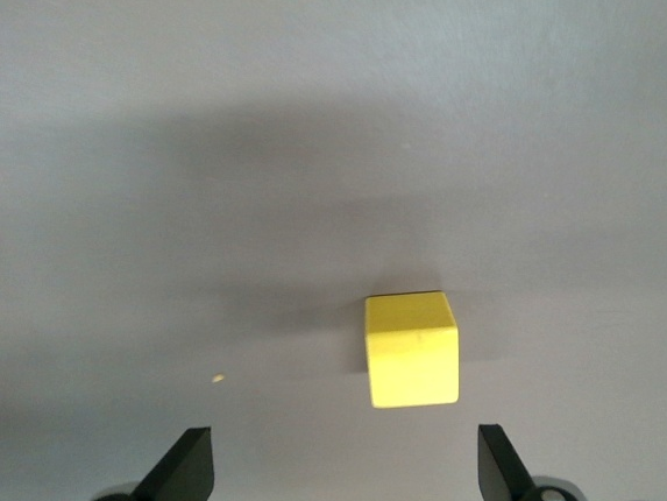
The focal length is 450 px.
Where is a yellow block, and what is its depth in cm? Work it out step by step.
Location: (410, 348)
Endpoints: (408, 294), (417, 405)
Apparent size = sqrt((417 - 408)^2 + (405 - 294)^2) = 111 px
Real size: about 6.7 cm
Depth = focal length * real size / apparent size = 450 * 6.7 / 111 = 27.2 cm
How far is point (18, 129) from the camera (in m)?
0.25
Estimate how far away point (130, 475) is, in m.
0.34
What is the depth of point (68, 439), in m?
0.33
